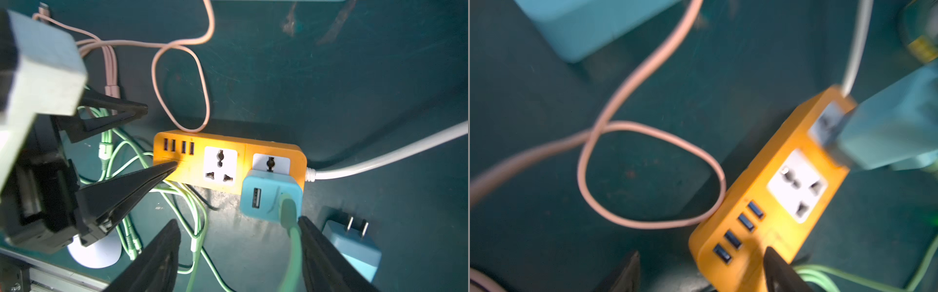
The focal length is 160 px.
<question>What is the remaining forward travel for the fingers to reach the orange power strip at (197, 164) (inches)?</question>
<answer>3.1 inches.</answer>
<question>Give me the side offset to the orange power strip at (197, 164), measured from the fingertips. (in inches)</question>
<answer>1.6 inches to the left.</answer>
